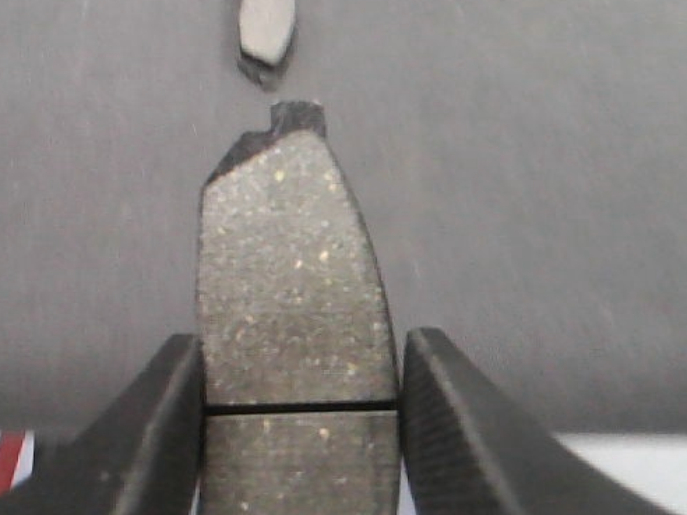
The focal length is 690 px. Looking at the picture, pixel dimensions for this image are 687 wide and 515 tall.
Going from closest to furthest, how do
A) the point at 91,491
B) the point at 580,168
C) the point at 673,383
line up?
the point at 91,491
the point at 673,383
the point at 580,168

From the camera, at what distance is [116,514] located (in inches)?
2.67

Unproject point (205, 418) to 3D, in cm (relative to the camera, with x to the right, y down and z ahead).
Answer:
(-2.2, 2.6, 11.1)

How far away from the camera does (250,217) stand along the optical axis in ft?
0.384

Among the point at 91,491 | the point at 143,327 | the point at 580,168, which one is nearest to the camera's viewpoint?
the point at 91,491

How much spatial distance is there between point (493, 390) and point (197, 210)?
0.270 metres

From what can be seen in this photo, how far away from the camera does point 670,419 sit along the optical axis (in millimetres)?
347

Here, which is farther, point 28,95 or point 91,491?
point 28,95

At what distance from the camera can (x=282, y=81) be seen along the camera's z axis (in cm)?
39.1

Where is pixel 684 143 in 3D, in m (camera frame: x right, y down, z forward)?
(0.198, -0.067, 0.413)

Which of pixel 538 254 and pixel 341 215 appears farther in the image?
pixel 538 254

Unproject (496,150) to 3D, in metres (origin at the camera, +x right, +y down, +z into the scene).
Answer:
(0.086, -0.061, 0.391)

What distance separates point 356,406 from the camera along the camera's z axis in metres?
0.114

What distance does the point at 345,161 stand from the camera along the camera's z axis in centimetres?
37.3

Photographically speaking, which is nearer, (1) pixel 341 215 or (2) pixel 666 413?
(1) pixel 341 215

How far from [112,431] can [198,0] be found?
376 millimetres

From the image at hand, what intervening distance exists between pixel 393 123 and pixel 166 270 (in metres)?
0.151

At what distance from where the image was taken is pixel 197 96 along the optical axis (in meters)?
0.378

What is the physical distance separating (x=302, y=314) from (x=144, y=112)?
0.289 metres

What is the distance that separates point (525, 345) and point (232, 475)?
25.6 cm

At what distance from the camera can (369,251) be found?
4.66 inches

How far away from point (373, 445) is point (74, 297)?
0.245 metres

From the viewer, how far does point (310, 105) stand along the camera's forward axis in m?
0.130
